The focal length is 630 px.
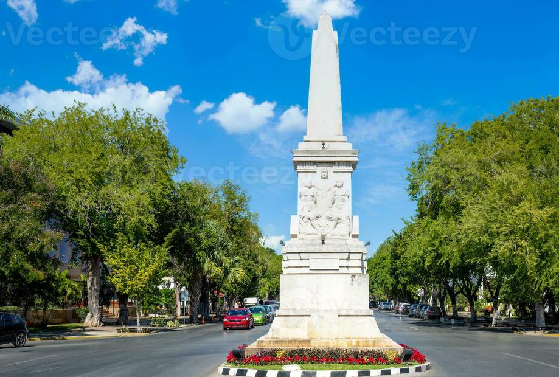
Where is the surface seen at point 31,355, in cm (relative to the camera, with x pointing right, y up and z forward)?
(-892, -605, 2340)

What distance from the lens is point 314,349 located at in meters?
16.7

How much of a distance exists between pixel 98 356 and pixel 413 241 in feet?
95.1

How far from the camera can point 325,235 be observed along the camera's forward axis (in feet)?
61.9

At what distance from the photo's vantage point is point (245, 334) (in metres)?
35.7

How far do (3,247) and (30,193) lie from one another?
503cm

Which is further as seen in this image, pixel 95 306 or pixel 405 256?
pixel 405 256

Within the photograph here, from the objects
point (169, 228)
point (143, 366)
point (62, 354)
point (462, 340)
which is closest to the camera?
point (143, 366)

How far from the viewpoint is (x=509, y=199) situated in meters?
35.8

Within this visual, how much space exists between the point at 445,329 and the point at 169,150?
78.1 feet

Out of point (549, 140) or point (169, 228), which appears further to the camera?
point (169, 228)

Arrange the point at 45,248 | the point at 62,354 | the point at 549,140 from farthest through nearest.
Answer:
1. the point at 549,140
2. the point at 45,248
3. the point at 62,354

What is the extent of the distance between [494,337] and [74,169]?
89.1ft

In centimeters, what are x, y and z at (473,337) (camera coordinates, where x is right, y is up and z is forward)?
(993, -764, 3129)

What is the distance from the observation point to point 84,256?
148 ft

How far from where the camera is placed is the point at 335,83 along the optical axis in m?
20.1

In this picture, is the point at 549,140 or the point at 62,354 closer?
the point at 62,354

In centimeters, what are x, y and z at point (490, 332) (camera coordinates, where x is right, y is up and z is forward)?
(1300, -890, 3759)

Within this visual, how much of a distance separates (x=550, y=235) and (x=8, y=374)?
27046 millimetres

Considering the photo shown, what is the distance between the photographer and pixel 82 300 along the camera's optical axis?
5819 cm

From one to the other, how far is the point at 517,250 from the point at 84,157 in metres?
27.3

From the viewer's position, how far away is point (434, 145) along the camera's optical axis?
152ft

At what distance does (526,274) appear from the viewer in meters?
34.0
